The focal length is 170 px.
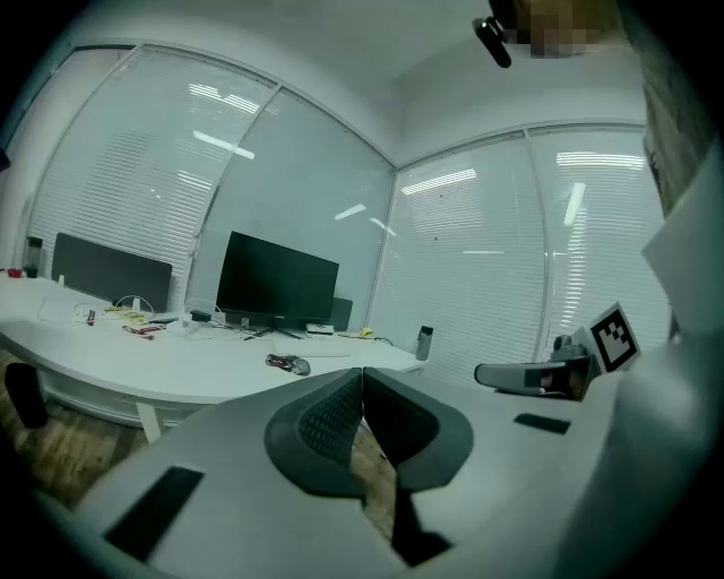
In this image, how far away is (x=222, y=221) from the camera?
72.2 cm

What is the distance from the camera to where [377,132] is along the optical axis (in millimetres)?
1372

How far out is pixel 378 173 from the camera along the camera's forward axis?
1.41 metres

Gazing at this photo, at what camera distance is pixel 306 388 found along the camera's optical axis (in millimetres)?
70

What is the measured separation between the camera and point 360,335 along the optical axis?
126.8cm

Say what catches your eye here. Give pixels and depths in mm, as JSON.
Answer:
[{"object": "dark monitor", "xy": [278, 282], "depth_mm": 811}]

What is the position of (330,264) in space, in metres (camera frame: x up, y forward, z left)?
(0.142, 1.014, 0.181)

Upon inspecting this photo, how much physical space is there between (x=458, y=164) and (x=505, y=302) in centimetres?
109.3

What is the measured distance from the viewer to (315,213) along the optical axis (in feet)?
3.50

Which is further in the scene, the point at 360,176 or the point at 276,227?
the point at 360,176

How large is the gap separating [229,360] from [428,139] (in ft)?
7.42

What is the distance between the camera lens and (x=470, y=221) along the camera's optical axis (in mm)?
959

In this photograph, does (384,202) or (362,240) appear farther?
(384,202)

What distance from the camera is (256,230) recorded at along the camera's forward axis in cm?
84.6

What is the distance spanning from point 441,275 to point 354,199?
0.87m

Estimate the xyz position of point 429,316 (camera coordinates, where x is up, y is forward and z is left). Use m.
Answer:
(-0.187, 1.068, -0.448)

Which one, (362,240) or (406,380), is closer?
(406,380)

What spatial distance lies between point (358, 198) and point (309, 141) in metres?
0.56
